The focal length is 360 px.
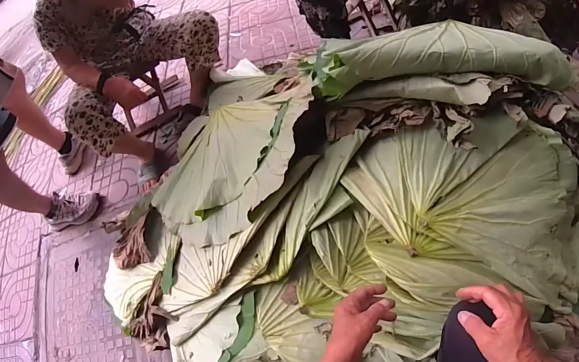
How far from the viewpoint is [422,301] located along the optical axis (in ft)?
1.768

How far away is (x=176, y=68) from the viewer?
1522 mm

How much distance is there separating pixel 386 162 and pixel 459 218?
191mm

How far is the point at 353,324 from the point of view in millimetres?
408

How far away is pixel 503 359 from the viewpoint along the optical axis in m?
0.291

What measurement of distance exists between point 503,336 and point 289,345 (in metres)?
0.464

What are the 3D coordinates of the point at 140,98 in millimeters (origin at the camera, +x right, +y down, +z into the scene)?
(-483, -272, 1054)

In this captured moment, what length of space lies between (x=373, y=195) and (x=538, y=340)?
1.304 feet

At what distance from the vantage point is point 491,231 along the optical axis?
57.2 cm

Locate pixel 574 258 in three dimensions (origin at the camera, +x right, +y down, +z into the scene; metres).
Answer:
(0.647, 0.159, 0.616)

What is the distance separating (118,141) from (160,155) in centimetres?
19.1

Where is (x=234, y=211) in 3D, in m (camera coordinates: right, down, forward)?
(-0.124, 0.065, 0.793)

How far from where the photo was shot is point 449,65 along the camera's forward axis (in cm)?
61.4

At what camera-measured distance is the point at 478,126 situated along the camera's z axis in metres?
0.635

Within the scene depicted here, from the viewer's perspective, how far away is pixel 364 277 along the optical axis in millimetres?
640

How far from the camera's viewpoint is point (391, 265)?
1.879 feet
